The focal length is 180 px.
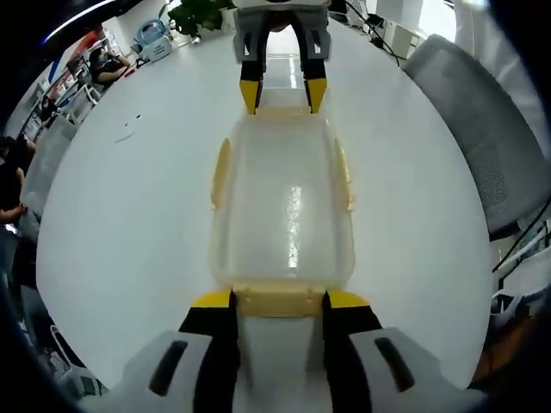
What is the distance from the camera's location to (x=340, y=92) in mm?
223

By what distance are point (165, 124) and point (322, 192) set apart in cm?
24.9

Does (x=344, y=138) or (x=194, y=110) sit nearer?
(x=344, y=138)

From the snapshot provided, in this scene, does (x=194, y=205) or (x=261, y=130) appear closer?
(x=194, y=205)

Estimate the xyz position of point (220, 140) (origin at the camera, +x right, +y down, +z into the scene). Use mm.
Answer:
(-67, -76, 193)

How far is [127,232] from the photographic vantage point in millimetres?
157

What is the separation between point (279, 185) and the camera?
0.533 ft

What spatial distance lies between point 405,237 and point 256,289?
0.14 metres

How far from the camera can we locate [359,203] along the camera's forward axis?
15.6 cm

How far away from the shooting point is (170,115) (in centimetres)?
22.8

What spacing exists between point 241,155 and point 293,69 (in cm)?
21.7

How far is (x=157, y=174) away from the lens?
18.3 cm

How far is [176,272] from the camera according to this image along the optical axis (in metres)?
0.14

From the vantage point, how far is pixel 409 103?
219 millimetres

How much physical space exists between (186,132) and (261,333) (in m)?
0.24

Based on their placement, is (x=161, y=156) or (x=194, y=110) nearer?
(x=161, y=156)

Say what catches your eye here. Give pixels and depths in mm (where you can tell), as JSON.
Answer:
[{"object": "lidded container", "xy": [281, 206], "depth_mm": 155}, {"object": "white table", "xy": [120, 206]}]

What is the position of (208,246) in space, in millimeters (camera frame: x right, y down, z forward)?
(-61, 35, 148)
